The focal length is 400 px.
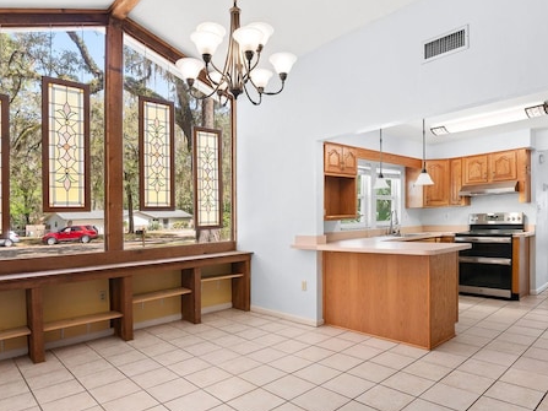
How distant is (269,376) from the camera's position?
3.09 m

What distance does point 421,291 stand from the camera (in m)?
3.64

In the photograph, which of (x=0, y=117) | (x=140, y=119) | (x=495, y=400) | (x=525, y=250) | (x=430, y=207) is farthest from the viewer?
(x=430, y=207)

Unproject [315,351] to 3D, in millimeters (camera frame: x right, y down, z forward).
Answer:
(379, 1315, 3599)

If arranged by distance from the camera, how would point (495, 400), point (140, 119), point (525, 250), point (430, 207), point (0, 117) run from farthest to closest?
point (430, 207) > point (525, 250) > point (140, 119) > point (0, 117) > point (495, 400)

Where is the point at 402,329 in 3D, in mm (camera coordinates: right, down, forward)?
(1224, 1173, 3762)

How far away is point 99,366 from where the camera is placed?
3387 mm

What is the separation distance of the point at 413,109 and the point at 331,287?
6.83 ft

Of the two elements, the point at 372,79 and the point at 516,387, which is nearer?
the point at 516,387

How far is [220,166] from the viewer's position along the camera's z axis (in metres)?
5.10

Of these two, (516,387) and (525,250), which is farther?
(525,250)

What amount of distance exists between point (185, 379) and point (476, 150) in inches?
220

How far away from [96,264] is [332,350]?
2471mm

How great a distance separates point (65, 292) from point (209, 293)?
168 centimetres

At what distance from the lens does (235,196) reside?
5.30 m

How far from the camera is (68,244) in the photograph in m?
3.95

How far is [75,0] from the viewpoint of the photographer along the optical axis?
12.4ft

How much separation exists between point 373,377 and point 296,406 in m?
0.74

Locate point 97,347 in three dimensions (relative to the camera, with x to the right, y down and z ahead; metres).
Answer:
(-1.68, 1.35, 3.85)

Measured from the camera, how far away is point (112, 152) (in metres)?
4.16

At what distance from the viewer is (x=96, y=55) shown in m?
4.14

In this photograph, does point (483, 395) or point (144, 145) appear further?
point (144, 145)

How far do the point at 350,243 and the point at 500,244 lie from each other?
8.48ft
